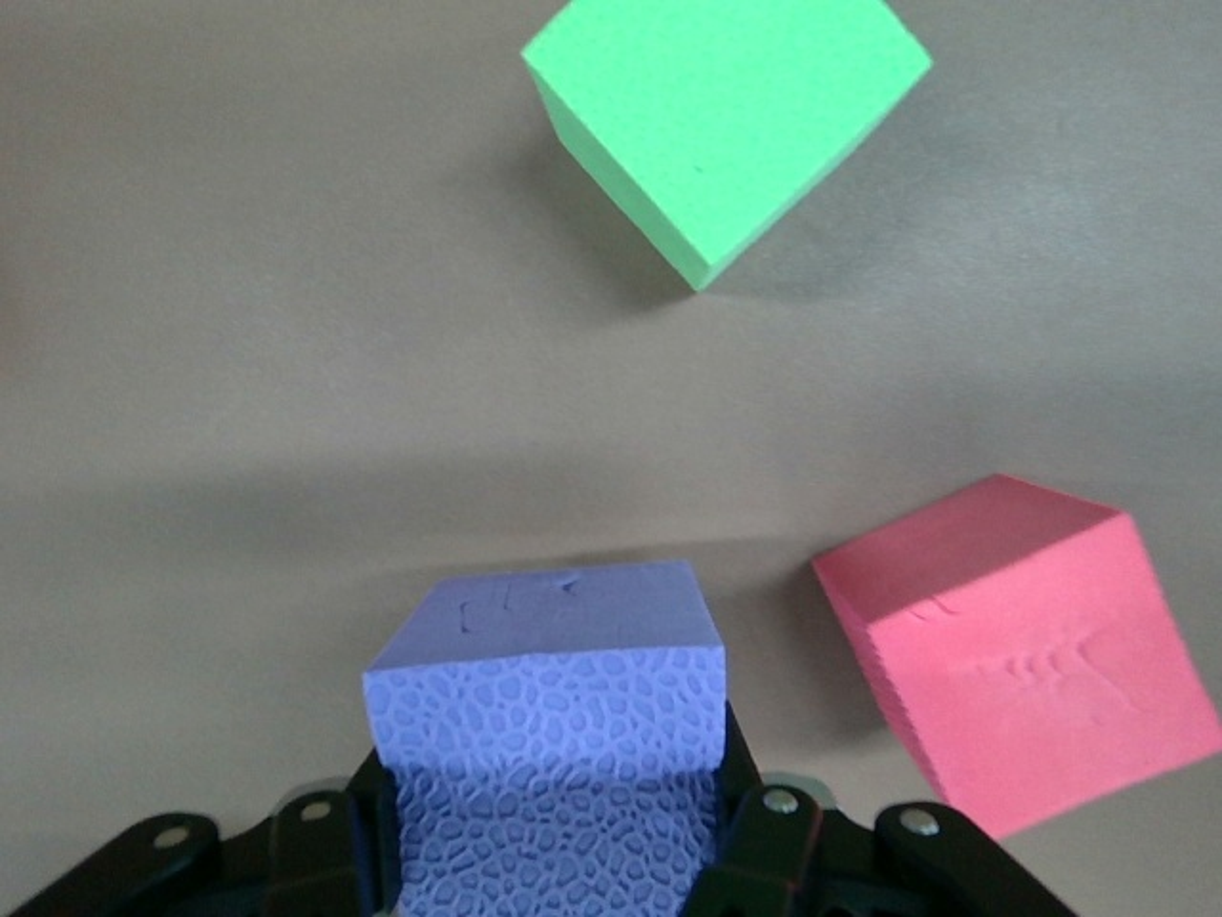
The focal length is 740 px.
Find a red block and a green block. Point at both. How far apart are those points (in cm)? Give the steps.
Red block: at (1022, 652), depth ≈ 16.3 cm
Green block: at (726, 115), depth ≈ 15.0 cm
Offset across the image ≈ 13.2 cm
Depth offset = 16.3 − 15.0 = 1.3 cm
Straight-line distance = √(offset across the image² + depth offset²) = √(13.2² + 1.3²) = 13.3 cm
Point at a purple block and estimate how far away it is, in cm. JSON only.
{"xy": [545, 709], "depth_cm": 12.0}
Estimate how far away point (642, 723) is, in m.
0.121
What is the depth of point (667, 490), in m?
0.223
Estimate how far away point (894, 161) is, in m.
0.208
